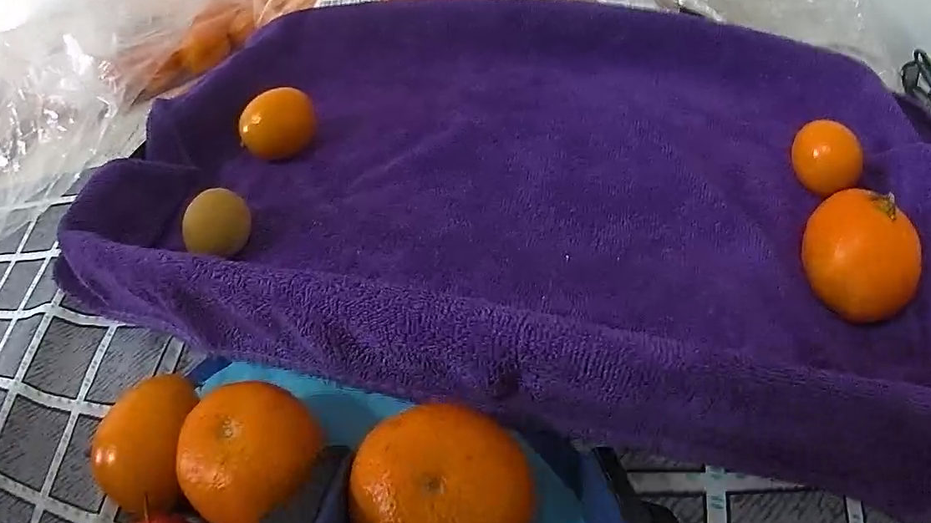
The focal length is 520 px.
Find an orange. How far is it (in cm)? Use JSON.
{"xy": [439, 480], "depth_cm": 9.6}
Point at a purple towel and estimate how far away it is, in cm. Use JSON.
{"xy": [541, 212], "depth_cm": 17.0}
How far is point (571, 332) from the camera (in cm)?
10.3
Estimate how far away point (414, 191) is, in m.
0.184
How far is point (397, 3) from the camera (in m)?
0.241
